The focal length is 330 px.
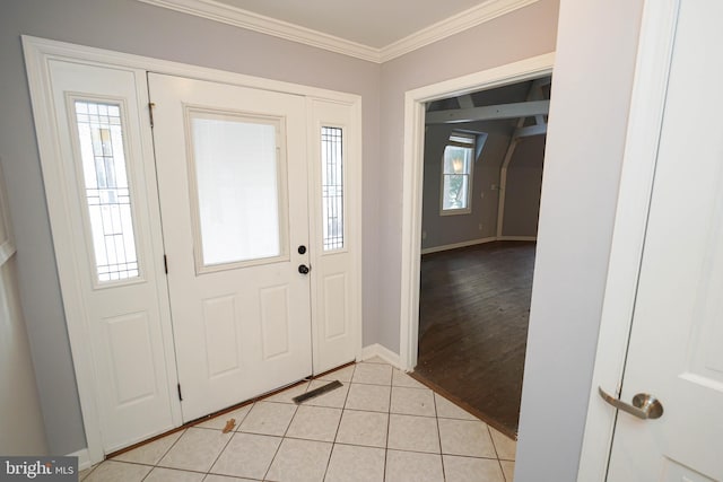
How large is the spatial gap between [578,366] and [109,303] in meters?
2.15

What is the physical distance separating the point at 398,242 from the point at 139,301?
1.74 meters

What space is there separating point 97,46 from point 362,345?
8.39 feet

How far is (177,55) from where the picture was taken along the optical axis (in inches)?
69.3

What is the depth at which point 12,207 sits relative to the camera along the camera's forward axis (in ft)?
4.80

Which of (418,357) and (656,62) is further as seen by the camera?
(418,357)

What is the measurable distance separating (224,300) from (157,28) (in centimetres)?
155

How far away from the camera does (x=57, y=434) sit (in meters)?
1.66

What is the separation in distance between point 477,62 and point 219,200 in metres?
1.75

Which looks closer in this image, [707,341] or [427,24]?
[707,341]

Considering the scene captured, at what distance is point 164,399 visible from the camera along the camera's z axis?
1.95 meters

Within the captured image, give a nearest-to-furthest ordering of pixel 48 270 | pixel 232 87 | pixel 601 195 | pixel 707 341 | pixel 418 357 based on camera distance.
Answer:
pixel 707 341, pixel 601 195, pixel 48 270, pixel 232 87, pixel 418 357

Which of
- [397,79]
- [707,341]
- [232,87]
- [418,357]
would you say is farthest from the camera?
[418,357]

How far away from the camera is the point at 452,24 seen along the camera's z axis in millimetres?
1978

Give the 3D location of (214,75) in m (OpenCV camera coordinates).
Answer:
(-0.84, -0.95, 1.86)

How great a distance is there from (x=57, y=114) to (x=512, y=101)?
6.35 meters

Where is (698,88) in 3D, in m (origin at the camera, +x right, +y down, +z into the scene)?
(0.79, -0.36, 0.76)

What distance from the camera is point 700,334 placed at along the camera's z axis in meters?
0.80

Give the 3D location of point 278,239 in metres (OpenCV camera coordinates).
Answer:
(-0.57, -0.01, 2.26)

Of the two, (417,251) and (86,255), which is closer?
(86,255)

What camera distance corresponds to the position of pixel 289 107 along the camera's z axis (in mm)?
2148

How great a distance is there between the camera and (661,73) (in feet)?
2.63

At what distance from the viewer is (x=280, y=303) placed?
233cm
